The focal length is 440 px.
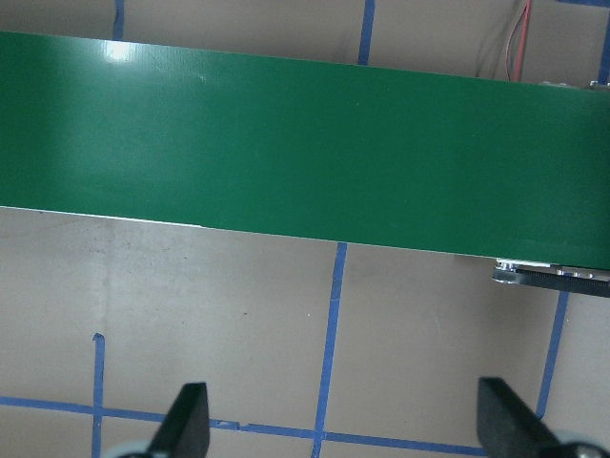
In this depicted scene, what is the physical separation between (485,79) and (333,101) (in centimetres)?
12.6

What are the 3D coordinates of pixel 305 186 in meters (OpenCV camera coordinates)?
(-0.001, -0.036, 0.378)

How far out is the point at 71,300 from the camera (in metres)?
0.471

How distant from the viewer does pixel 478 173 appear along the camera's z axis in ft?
1.230

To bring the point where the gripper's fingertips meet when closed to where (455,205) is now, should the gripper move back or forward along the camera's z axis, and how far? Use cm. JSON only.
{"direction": "forward", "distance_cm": 21.8}

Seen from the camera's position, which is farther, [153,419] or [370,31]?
[153,419]

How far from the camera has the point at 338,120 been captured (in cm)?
37.1

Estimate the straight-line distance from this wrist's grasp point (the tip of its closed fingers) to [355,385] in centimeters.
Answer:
34.1

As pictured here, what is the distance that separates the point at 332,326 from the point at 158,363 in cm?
19.2

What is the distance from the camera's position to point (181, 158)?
14.82 inches

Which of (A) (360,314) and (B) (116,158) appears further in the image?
(A) (360,314)

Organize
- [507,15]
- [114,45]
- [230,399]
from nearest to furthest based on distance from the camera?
[114,45], [507,15], [230,399]

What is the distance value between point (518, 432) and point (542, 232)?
0.308m

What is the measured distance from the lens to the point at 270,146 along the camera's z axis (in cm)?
37.4

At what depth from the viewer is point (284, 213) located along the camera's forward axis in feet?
1.249

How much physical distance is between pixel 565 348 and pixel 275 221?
343mm

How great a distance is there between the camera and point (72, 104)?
1.221 ft

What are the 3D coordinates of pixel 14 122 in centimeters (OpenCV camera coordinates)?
(-24.8, -9.0, 37.5)

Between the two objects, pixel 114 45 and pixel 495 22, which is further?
pixel 495 22

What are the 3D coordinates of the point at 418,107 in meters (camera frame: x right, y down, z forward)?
(0.093, -0.101, 0.368)

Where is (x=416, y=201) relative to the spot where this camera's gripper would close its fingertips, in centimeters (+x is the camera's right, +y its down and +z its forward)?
(8.1, -8.1, 21.8)

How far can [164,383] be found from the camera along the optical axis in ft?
1.586

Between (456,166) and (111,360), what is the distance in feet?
1.325

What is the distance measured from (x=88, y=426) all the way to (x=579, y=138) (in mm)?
570

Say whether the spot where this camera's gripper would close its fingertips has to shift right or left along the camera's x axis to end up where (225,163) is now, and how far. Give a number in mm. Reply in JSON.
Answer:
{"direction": "left", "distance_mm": 81}

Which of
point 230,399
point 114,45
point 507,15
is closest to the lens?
point 114,45

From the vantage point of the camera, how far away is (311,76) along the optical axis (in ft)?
1.200
